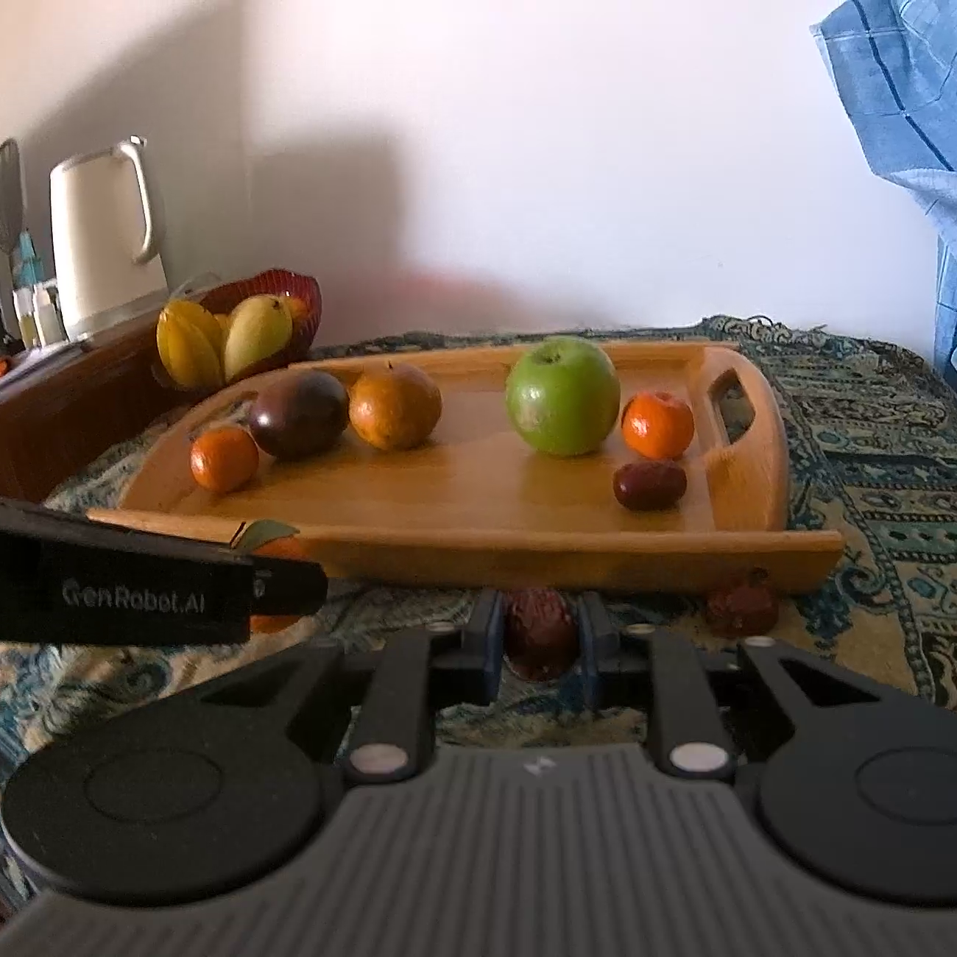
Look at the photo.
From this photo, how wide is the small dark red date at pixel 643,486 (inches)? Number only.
0.8
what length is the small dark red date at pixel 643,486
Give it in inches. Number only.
1.2
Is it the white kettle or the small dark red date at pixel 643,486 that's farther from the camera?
white kettle
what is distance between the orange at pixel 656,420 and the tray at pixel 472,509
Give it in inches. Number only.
3.8
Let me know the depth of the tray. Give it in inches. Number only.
9.9
